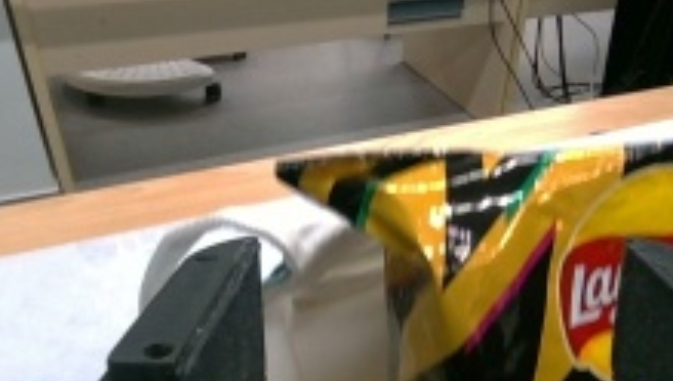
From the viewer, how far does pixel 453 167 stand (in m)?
0.156

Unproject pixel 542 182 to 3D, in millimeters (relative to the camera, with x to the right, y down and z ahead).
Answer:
(48, -2, 154)

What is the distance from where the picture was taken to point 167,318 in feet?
0.248

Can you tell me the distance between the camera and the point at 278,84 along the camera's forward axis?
2.166m

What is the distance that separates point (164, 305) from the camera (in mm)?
79

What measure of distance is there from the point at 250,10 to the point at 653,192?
1.422 meters

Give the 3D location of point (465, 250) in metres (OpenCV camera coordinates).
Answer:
(0.029, 0.014, 0.149)

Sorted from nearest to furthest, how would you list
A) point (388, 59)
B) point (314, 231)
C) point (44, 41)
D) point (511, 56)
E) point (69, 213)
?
point (314, 231), point (69, 213), point (44, 41), point (511, 56), point (388, 59)

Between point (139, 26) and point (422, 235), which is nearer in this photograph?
point (422, 235)

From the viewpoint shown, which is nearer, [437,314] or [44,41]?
[437,314]

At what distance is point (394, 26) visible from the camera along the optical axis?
5.426 feet

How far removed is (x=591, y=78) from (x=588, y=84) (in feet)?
0.165

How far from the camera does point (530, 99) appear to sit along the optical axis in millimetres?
1923

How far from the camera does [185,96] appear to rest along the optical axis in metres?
2.070

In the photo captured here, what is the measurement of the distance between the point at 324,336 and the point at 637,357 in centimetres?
19.2

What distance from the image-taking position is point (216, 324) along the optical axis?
7.6 centimetres

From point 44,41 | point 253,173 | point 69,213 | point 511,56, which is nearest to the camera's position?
point 69,213

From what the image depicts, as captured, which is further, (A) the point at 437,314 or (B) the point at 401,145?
(B) the point at 401,145

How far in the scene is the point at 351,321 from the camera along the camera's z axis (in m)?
0.272

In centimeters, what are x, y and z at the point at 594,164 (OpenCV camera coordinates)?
(6.2, -0.6, 15.7)

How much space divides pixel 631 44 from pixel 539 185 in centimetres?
159.5

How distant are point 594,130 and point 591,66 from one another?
1.493 metres

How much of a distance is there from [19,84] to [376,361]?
129.7 centimetres
